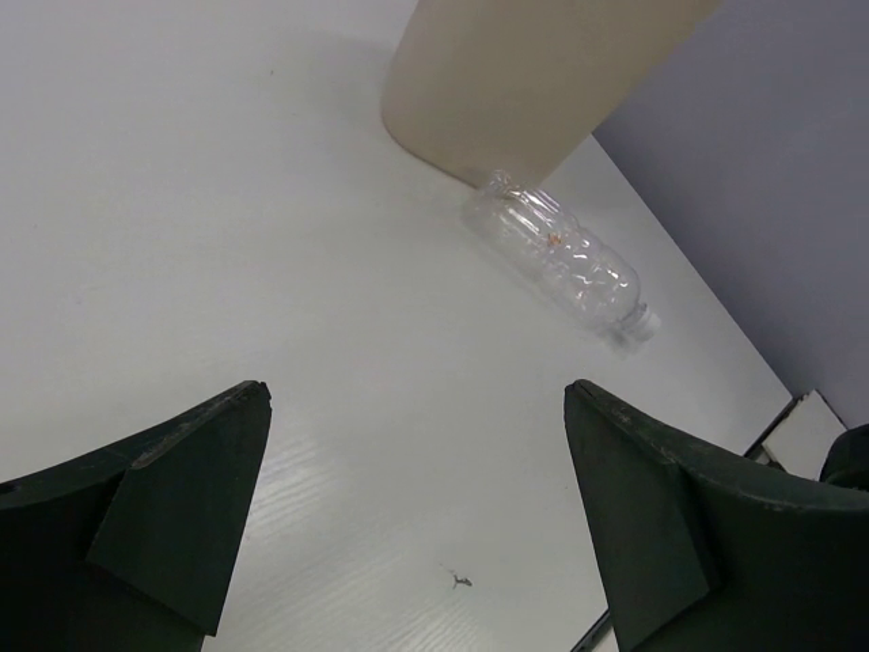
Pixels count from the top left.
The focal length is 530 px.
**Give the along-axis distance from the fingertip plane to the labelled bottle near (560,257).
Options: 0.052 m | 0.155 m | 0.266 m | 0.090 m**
0.266 m

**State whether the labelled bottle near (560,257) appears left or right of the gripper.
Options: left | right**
right

